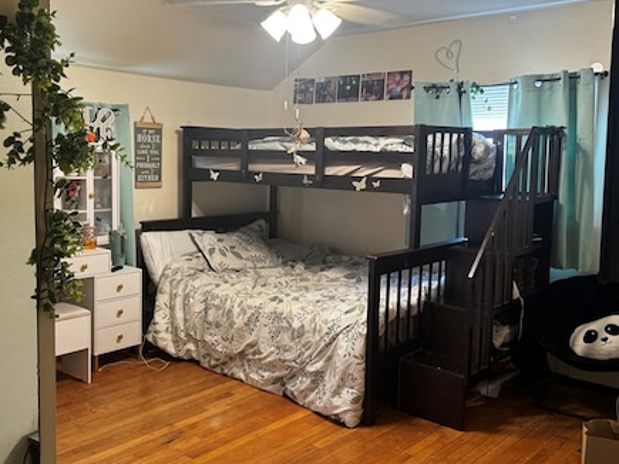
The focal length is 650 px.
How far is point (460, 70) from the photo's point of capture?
4662 mm

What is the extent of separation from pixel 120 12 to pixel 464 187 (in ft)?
7.87

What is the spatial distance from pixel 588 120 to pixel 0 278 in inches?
142

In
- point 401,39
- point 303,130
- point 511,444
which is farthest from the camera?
point 401,39

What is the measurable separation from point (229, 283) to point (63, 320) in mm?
1096

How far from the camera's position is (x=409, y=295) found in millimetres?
3748

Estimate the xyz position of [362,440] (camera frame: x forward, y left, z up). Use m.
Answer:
(3.33, -0.26, -1.06)

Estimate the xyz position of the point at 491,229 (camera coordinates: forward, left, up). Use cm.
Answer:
(355, -97, 1)

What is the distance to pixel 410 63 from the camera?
4890 millimetres

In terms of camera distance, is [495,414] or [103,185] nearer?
[495,414]

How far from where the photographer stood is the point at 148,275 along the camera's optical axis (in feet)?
15.0

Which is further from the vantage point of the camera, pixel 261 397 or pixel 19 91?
pixel 261 397

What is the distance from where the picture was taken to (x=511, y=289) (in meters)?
3.93

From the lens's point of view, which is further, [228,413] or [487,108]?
[487,108]

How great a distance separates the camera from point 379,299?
3522 millimetres

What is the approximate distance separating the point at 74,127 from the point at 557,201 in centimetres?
338

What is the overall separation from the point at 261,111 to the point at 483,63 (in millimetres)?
2010

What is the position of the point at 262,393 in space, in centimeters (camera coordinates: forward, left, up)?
(390, 29, -97)

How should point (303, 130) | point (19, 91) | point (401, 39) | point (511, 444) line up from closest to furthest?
point (19, 91)
point (511, 444)
point (303, 130)
point (401, 39)

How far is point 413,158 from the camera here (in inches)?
146

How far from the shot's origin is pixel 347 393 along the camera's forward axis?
349 cm

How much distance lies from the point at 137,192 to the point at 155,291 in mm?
757

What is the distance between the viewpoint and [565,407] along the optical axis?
3.87 meters
